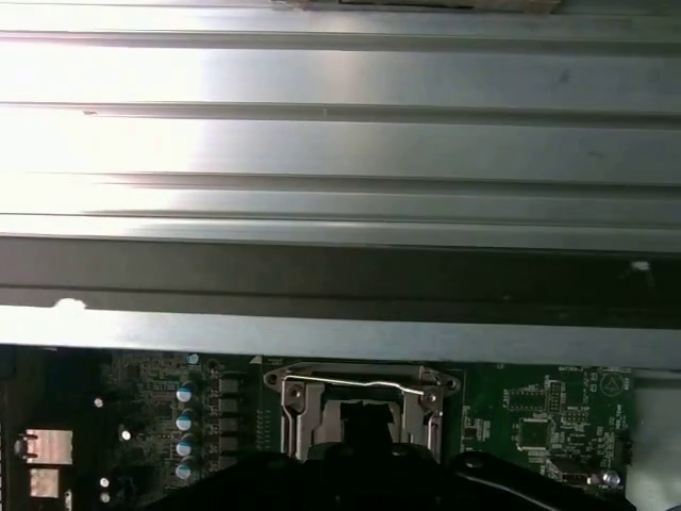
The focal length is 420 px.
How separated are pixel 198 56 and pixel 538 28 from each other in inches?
7.61

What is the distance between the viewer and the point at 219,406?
22.2cm

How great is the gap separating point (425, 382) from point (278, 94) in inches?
7.04

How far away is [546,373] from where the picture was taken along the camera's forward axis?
8.77 inches

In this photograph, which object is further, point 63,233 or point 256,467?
point 63,233

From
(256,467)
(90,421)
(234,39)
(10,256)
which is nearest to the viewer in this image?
(10,256)

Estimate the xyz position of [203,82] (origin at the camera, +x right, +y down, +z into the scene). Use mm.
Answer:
(-78, -101, 238)

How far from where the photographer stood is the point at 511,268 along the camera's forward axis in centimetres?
7.0

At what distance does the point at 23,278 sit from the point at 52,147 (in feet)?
0.706

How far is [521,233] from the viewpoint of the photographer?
0.811 feet

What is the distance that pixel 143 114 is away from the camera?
0.241 m

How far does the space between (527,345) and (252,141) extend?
8.26 inches

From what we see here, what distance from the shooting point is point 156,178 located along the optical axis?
24.7 cm

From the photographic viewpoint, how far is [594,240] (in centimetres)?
24.7

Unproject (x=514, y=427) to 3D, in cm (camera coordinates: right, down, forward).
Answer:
(9.4, 9.0, 22.5)

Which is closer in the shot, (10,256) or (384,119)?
(10,256)

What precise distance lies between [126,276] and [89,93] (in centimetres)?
21.8

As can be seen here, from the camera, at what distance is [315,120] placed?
243 millimetres

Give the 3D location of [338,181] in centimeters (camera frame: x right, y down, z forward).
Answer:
(-0.1, -4.7, 24.8)

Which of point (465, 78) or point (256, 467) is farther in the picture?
point (465, 78)

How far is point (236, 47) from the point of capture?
235 millimetres

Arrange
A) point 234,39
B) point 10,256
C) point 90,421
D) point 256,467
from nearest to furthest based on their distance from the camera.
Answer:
point 10,256 < point 256,467 < point 90,421 < point 234,39
